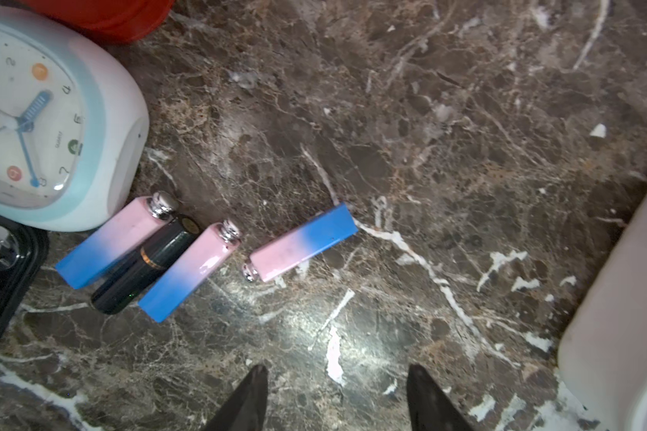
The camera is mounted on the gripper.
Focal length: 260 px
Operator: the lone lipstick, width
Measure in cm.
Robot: I'd put it at 2.0cm.
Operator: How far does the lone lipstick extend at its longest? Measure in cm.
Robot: About 6.9cm.
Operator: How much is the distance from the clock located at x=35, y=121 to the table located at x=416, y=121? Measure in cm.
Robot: They're about 21.3cm apart.
